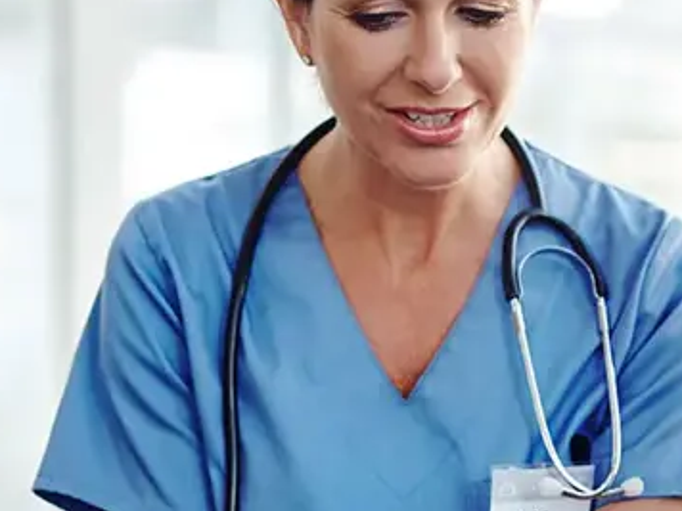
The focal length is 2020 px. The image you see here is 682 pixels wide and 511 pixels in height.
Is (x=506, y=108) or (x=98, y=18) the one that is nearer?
(x=506, y=108)

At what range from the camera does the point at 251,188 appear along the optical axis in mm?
1747

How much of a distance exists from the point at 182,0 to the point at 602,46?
96 cm

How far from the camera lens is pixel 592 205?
1.70 m

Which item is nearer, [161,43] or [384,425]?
[384,425]

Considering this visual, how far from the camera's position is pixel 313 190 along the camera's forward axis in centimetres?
174

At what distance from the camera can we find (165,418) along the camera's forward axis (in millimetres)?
1676

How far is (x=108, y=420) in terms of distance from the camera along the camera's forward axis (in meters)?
1.71

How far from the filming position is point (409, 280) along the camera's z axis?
5.58 feet

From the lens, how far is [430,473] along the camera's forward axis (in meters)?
1.62

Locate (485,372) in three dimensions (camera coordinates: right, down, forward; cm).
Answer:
(12, 10, 164)

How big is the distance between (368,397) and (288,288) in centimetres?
12

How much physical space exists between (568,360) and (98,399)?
0.40 m

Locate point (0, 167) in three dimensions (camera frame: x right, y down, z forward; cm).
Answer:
(-70, -18, 424)

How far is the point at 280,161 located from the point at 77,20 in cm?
231

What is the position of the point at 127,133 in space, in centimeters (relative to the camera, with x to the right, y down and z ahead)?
(-42, -24, 399)

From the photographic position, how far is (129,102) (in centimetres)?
398

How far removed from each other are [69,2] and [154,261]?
238cm

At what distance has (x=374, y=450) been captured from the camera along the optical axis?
1.63 meters

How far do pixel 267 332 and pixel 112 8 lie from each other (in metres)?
2.41
